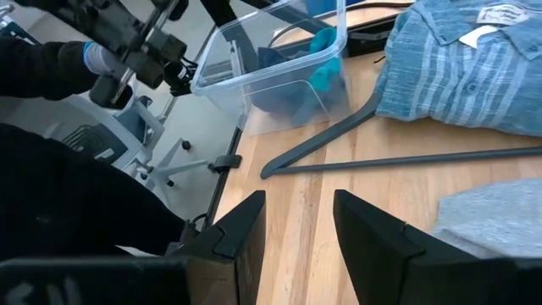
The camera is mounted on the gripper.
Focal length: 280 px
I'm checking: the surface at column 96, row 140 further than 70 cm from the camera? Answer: Yes.
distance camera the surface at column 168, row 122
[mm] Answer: 2422 mm.
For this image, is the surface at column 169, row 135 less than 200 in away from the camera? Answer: Yes.
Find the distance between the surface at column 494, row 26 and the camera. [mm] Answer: 343 mm.
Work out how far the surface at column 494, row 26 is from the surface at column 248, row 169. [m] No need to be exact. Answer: 0.41 m.
